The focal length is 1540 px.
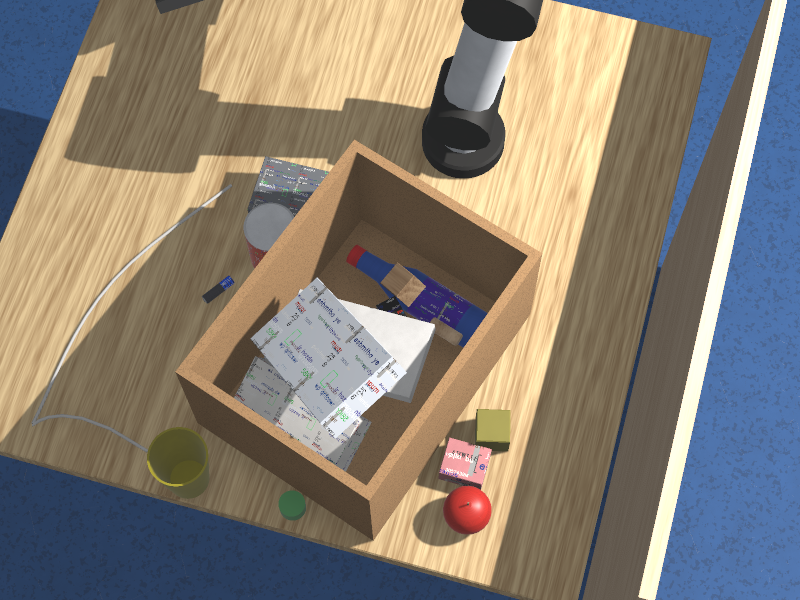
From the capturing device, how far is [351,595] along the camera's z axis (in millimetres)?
2971

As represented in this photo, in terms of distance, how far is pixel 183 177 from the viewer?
7.558 ft

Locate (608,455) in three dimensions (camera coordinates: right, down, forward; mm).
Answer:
(290, 216, 2140)

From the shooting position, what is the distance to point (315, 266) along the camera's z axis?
86.49 inches

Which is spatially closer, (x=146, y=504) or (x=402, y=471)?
(x=402, y=471)

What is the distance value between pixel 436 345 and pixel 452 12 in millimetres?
557

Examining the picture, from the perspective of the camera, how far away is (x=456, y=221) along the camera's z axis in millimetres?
2062

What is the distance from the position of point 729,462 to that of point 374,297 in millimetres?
1136

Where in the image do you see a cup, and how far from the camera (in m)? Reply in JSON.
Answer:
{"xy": [180, 461], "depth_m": 2.133}

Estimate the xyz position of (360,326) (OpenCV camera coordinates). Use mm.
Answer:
(-50, 34, 1961)

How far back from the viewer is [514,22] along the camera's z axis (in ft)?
6.199

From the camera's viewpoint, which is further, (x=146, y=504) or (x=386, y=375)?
(x=146, y=504)

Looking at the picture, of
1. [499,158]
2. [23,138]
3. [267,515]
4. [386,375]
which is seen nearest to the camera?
[386,375]

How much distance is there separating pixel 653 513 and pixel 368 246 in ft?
1.971

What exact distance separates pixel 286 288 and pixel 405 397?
0.802 ft

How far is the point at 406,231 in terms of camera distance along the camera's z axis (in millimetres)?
2203

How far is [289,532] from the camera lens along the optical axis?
211.0cm

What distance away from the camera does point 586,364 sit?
86.20 inches
